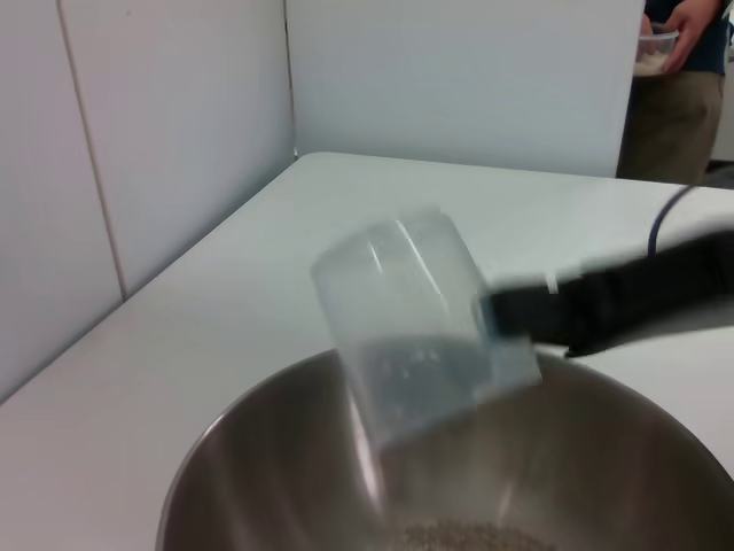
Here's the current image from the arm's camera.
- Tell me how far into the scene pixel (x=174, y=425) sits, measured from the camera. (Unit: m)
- 0.439 meters.
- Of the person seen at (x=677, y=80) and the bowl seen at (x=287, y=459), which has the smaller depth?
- The bowl.
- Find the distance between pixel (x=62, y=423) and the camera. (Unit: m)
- 0.444 meters.
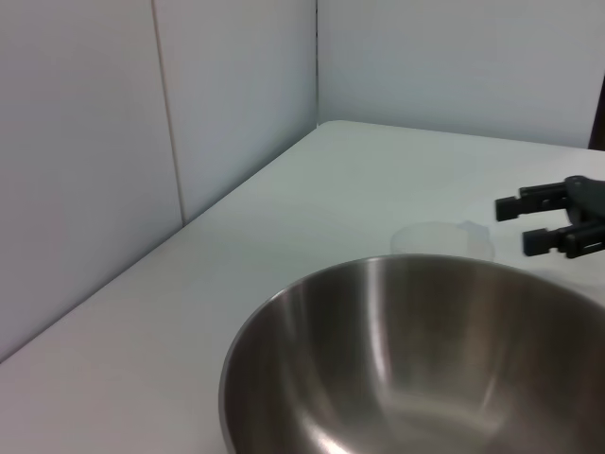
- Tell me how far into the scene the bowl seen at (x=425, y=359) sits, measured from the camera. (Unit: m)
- 0.373 meters.
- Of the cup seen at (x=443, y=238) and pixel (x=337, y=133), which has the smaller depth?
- The cup seen at (x=443, y=238).
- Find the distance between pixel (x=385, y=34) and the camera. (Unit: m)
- 0.798 meters.
